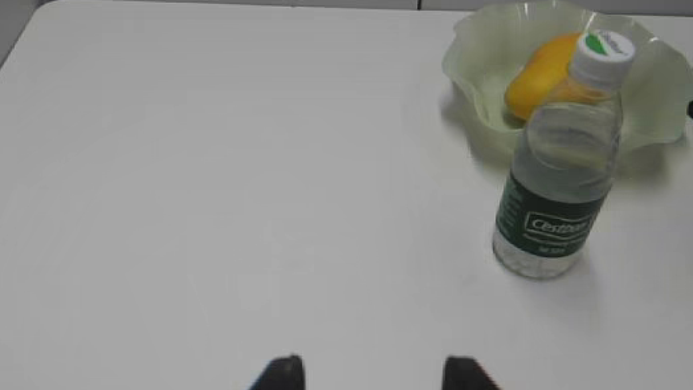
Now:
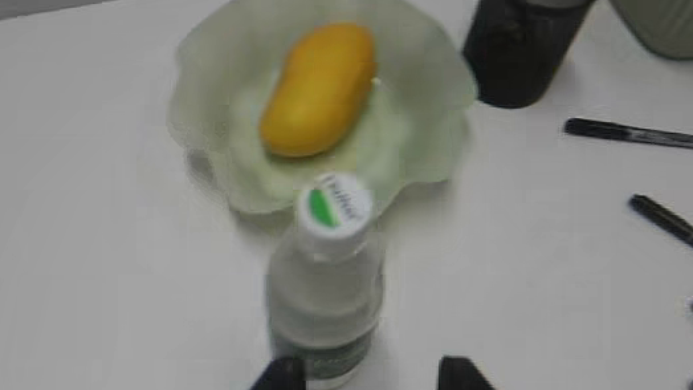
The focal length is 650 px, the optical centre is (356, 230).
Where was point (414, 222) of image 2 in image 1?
[626, 189]
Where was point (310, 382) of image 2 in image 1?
[527, 258]
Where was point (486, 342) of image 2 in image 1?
[686, 286]
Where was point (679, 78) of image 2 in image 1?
out of view
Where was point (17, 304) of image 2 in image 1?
[299, 169]
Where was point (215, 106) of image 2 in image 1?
[471, 75]
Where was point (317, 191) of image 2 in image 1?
[600, 37]
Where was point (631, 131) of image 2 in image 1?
out of view
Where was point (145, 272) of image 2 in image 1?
[395, 172]
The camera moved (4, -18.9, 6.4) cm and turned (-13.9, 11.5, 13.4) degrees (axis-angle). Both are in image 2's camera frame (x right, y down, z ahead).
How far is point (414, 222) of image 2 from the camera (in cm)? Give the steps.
In image 1: (626, 189)
Lens distortion: small
With the camera's turn undone = (626, 189) rotated by (13.9, -11.5, -13.4) degrees = (459, -14)
Disparity in y = -14 - 222 = -236 px
Pixels from centre = -14 - 230 = -244 px
Depth = (focal length · move down - pixels from centre · move ahead) / disparity = (650 · (-18.9) - (-244) · 6.4) / (-236) = (-12285 - (-1561.6)) / (-236) = -10723.4 / (-236) = 45.4 cm
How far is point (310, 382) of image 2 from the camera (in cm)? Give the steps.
In image 1: (527, 258)
Lens distortion: small
With the camera's turn undone = (527, 258) rotated by (13.9, -11.5, -13.4) degrees = (379, 76)
Disparity in y = 76 - 382 = -306 px
Pixels from centre = 76 - 230 = -154 px
Depth = (focal length · move down - pixels from centre · move ahead) / disparity = (650 · (-18.9) - (-154) · 6.4) / (-306) = (-12285 - (-985.6)) / (-306) = -11299.4 / (-306) = 36.9 cm
